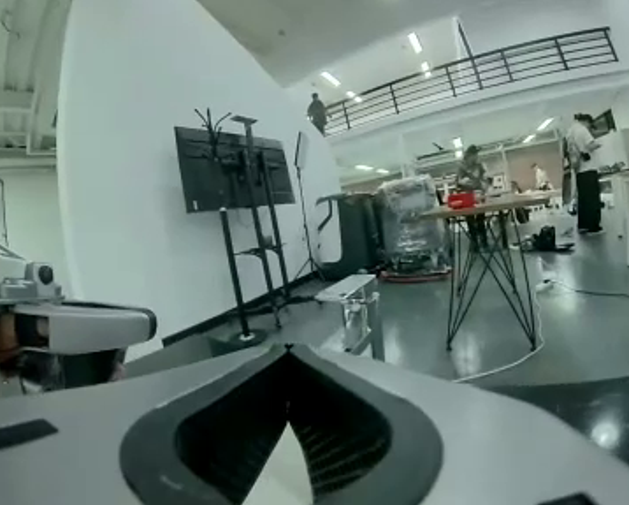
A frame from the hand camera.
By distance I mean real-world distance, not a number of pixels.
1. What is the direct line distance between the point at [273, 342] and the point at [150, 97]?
2.13 m
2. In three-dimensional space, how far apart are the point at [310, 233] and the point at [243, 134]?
1.47 m
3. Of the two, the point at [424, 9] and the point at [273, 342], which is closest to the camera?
The point at [273, 342]
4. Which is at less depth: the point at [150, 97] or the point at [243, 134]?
The point at [150, 97]
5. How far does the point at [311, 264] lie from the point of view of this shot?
3.29 m
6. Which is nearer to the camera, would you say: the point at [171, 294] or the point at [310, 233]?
The point at [171, 294]
